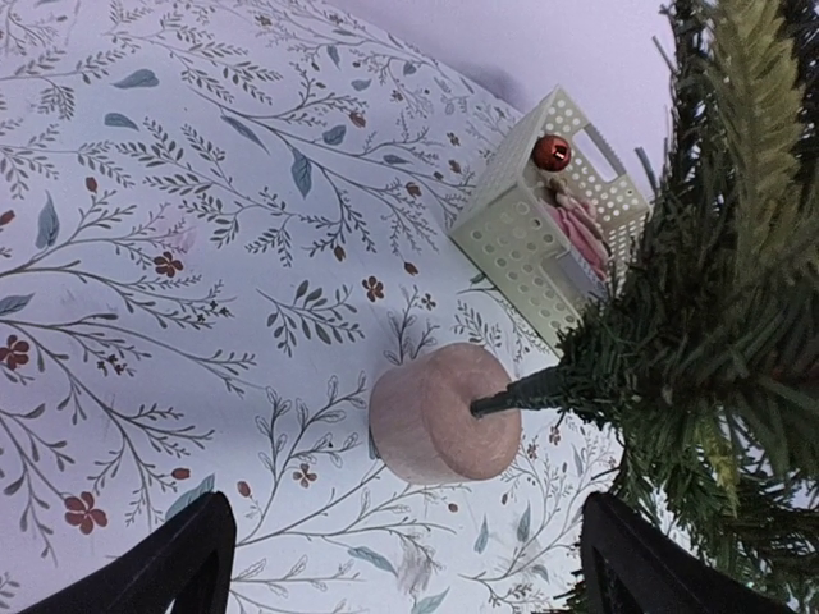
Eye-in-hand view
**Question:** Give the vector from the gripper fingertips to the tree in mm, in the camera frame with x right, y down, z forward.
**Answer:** (76, -36, 2)

